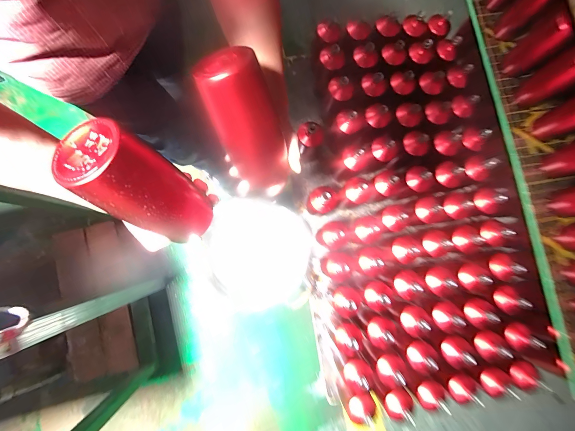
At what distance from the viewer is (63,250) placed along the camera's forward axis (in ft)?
2.998

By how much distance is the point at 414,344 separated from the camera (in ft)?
2.449

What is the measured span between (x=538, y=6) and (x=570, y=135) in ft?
1.116

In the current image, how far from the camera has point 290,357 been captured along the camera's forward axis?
3.023ft

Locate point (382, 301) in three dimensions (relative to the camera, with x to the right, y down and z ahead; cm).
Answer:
(25.2, 22.9, 70.0)

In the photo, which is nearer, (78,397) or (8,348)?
(8,348)

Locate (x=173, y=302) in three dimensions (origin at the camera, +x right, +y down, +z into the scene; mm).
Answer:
(-403, 308, 936)

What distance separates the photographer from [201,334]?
3.017 ft

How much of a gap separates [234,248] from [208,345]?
13.29 inches

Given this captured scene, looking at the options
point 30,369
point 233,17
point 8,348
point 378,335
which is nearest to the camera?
point 233,17

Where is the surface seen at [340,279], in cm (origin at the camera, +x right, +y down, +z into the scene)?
(14.9, 17.8, 73.8)

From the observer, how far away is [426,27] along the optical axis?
2.725ft

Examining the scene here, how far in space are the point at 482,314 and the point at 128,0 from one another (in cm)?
101.6

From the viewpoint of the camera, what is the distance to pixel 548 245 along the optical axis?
71.2 cm

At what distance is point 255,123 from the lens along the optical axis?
0.331m

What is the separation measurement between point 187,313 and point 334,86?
89.5 centimetres

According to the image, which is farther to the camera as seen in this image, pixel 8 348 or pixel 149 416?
pixel 149 416

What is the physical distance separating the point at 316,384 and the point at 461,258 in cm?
64.6

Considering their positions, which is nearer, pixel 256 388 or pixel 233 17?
pixel 233 17

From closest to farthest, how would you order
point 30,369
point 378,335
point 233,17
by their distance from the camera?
1. point 233,17
2. point 378,335
3. point 30,369

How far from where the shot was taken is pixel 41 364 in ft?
2.787

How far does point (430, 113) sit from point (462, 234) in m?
0.375

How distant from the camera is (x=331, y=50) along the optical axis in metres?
0.787
